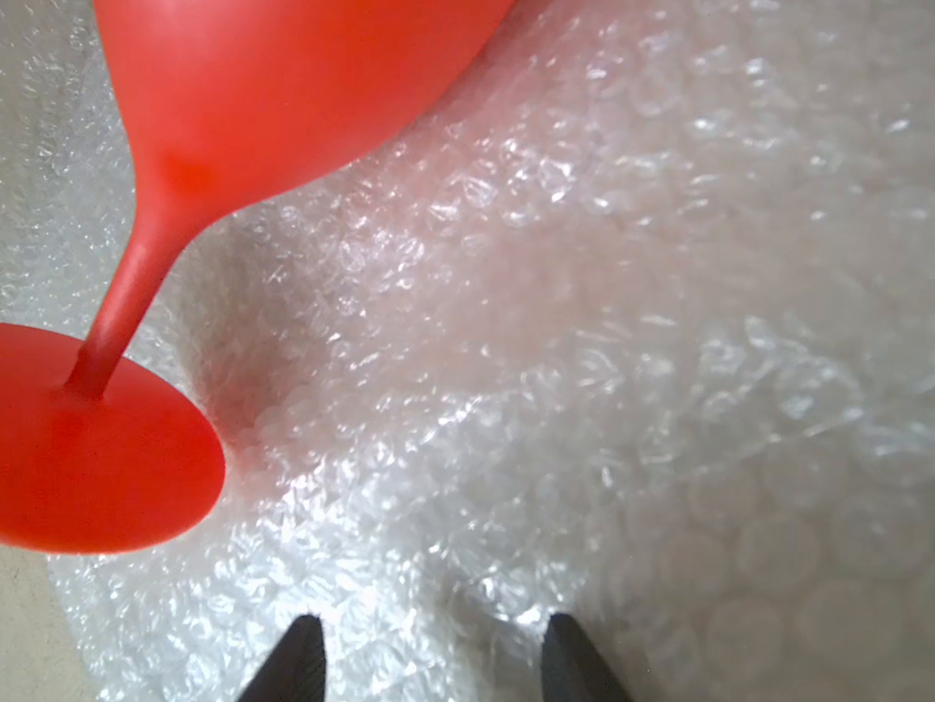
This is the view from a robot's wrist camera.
Q: How far must the fingertips go to be at the bubble wrap sheet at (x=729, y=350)?
A: Roughly 6.9 centimeters
